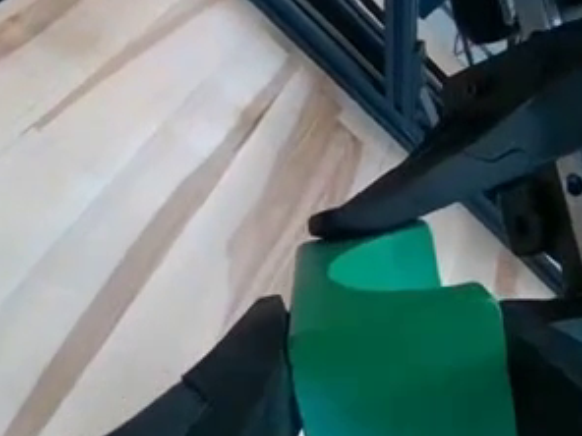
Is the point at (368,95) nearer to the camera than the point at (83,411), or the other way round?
The point at (83,411) is in front.
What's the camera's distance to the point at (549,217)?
About 18.6 centimetres.
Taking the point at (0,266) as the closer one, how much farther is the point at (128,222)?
About 4.6 centimetres further away.
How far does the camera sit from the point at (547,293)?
Around 52.7 centimetres.
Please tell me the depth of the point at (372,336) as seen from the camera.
The point at (372,336) sits about 8.6 centimetres away.
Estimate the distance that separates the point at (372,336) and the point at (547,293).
Somewhere around 48.9 centimetres.
